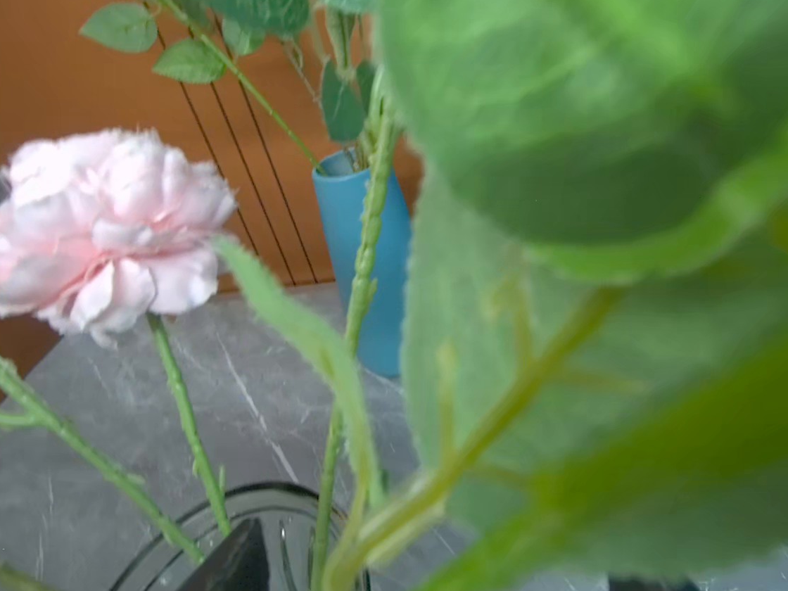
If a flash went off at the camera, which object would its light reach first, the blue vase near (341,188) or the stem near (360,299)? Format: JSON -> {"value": "the stem"}
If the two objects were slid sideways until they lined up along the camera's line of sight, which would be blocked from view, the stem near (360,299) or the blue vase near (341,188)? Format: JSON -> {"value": "the blue vase"}
